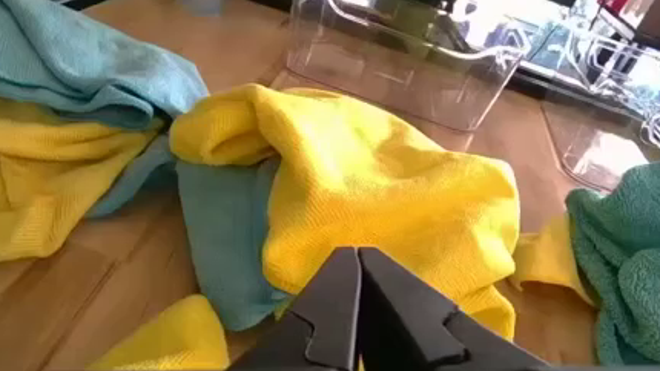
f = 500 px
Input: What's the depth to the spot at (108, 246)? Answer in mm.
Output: ~280 millimetres
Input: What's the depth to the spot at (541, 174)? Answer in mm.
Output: ~529 millimetres
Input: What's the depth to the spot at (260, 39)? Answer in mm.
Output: ~612 millimetres
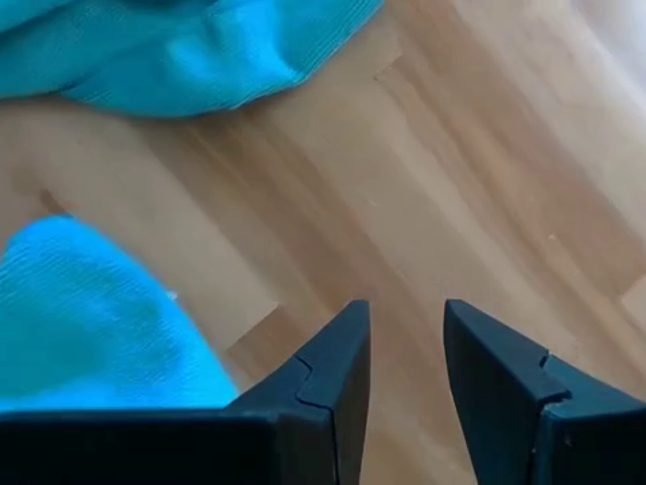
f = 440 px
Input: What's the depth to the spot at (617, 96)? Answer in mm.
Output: ~221 millimetres
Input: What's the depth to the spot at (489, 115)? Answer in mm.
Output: ~217 millimetres
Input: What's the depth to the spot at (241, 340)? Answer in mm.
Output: ~202 millimetres
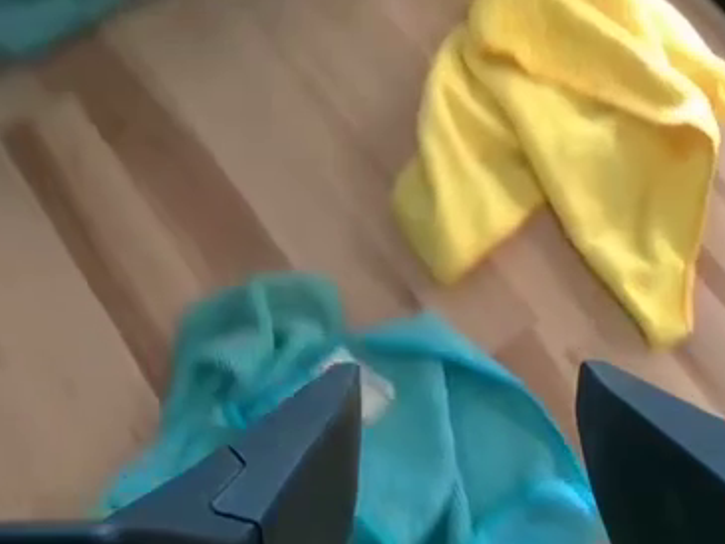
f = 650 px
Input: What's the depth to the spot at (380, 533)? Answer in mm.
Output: ~265 millimetres
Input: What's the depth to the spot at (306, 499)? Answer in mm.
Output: ~71 millimetres
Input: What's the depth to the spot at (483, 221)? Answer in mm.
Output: ~323 millimetres
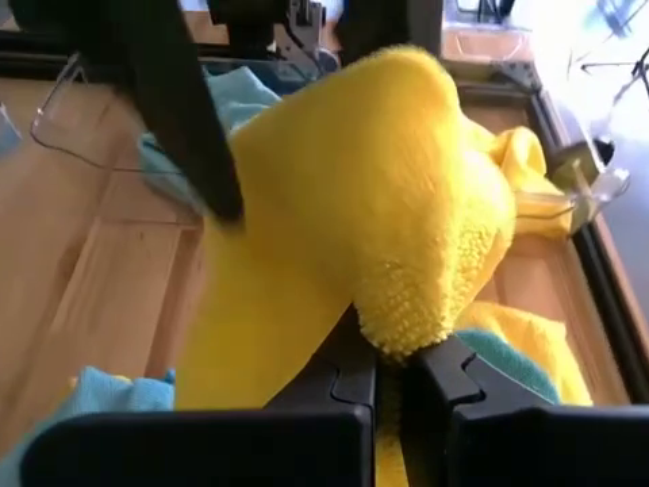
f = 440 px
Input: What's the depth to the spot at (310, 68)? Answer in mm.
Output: ~556 millimetres
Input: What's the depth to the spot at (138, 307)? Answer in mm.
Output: ~395 millimetres
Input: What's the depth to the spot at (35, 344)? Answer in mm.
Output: ~373 millimetres
